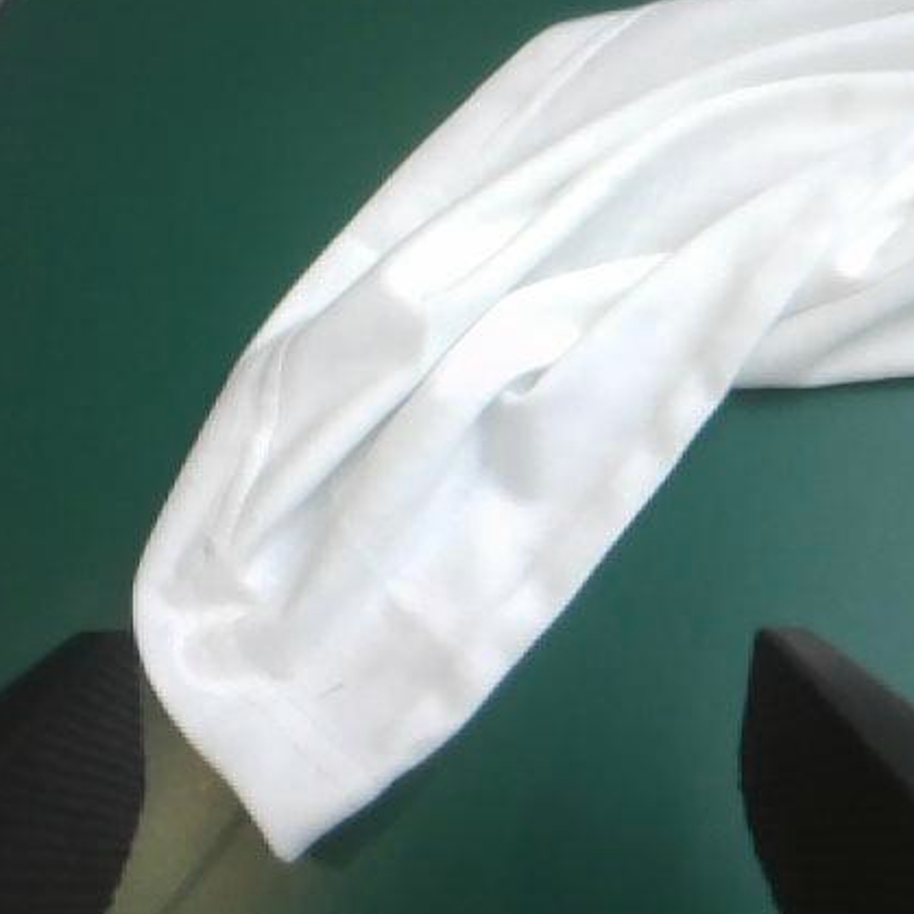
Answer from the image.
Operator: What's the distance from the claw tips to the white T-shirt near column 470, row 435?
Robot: 4.3in.
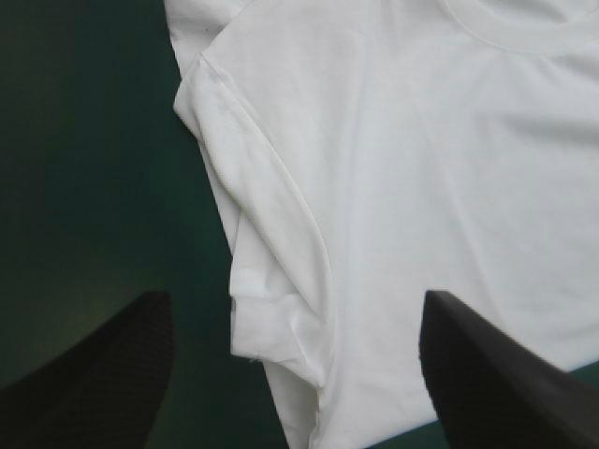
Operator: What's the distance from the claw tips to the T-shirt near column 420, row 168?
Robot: 9.0in.
